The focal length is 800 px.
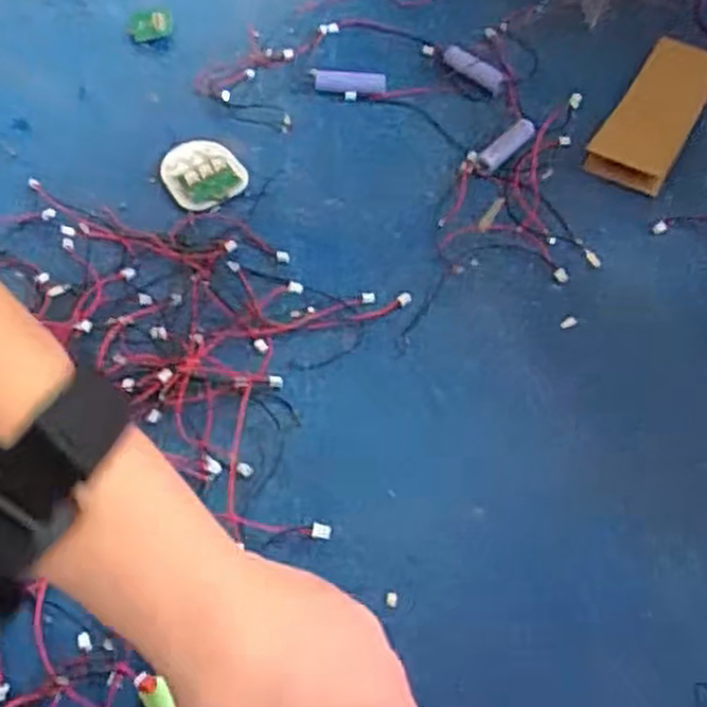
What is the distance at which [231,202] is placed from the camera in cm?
52.7

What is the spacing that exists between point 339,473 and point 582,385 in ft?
0.484

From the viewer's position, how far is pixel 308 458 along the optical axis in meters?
0.433

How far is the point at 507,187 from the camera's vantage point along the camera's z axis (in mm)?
523

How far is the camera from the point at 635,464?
1.421ft

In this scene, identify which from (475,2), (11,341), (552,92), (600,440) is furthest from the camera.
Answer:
(475,2)

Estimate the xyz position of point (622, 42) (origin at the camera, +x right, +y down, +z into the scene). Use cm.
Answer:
(19.3, -22.3, 58.4)

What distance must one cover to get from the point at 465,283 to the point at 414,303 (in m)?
0.035

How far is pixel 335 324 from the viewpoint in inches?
18.62

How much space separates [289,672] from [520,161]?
39.1 centimetres

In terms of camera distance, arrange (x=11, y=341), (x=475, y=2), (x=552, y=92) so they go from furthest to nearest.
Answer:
(x=475, y=2), (x=552, y=92), (x=11, y=341)

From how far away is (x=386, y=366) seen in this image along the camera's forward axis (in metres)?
0.462

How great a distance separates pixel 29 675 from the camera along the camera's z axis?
14.51 inches

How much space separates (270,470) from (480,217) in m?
0.210

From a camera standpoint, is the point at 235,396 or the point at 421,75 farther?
the point at 421,75

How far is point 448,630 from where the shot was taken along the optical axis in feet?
1.248

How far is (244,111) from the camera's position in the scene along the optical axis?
0.562m

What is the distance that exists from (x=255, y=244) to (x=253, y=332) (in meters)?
0.068

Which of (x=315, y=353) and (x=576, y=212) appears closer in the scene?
(x=315, y=353)

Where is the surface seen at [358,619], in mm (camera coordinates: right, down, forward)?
(2, 90, 271)

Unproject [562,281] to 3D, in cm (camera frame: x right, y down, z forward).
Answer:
(12.6, -4.3, 48.6)

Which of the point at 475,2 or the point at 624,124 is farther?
the point at 475,2

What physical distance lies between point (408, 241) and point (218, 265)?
0.388 ft
